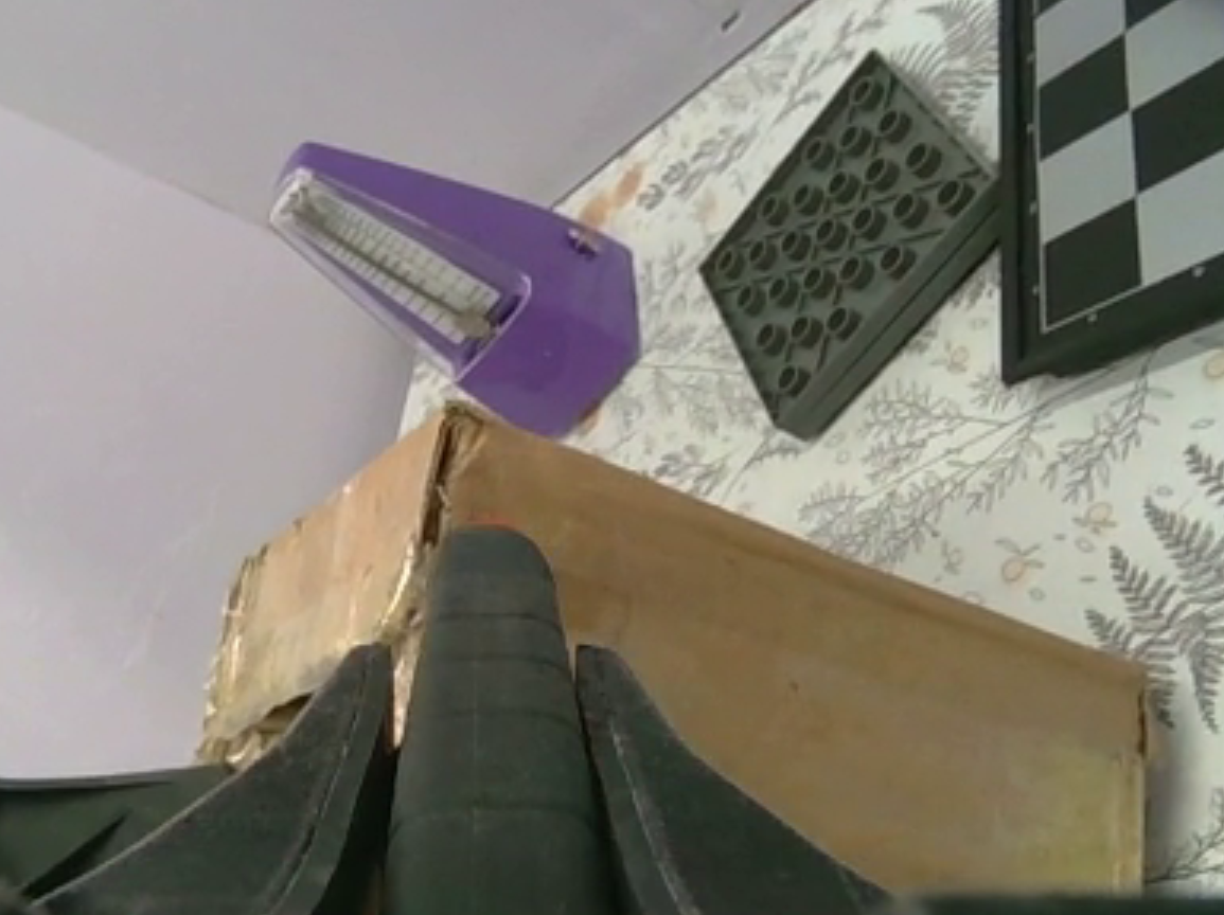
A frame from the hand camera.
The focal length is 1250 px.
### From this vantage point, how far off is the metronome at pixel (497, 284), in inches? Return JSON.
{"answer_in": 26.6}

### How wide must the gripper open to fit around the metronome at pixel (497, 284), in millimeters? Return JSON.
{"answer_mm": 94}

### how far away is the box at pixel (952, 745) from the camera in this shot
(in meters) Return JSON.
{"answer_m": 0.301}

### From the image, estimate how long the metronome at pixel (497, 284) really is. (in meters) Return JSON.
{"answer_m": 0.208}

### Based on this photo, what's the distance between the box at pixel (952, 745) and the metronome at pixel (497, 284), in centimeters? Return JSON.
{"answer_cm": 43.1}

